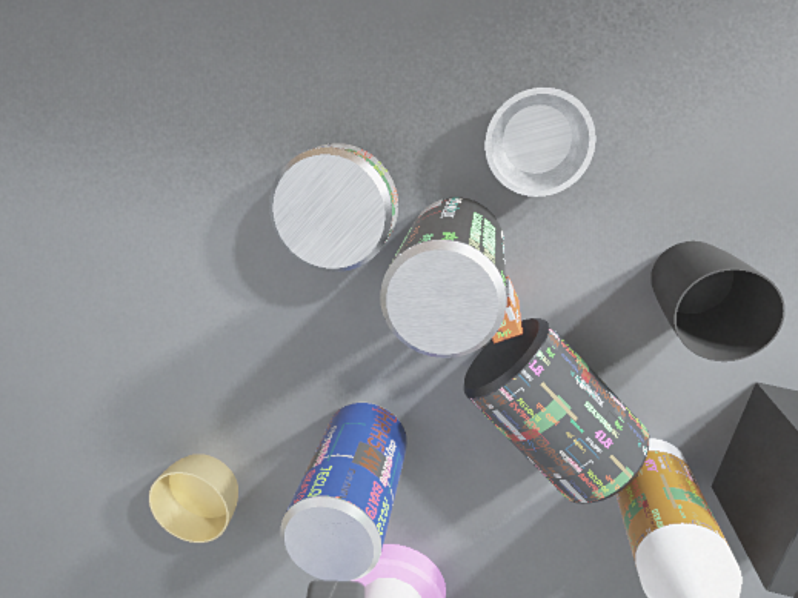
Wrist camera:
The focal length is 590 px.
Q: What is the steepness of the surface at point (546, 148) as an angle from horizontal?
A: 0°
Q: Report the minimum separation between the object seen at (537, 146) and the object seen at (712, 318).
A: 0.079 metres
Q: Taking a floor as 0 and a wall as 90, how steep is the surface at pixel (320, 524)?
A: 0°
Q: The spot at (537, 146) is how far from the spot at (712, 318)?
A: 0.159 metres
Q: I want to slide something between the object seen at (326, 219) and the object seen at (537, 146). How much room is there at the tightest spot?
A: 0.066 metres
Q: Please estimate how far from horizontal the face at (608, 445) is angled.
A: 31°
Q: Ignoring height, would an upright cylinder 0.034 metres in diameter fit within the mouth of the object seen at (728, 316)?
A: yes
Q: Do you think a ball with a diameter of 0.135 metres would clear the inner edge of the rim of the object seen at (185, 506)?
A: no
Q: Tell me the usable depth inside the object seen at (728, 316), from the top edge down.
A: 0.064 metres
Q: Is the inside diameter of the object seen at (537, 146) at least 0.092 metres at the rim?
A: no
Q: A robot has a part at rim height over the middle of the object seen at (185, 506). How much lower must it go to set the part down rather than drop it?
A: 0.026 metres
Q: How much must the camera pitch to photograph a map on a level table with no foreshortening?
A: 22°
